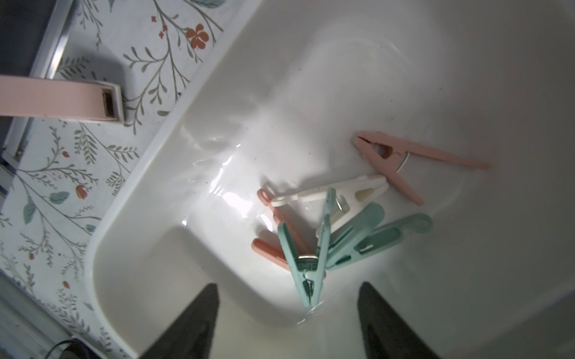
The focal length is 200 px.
> Let me know if the clothespins at 324,237 or the white tub at 311,77 is nearer to the fingertips. Answer in JSON.
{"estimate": "clothespins"}
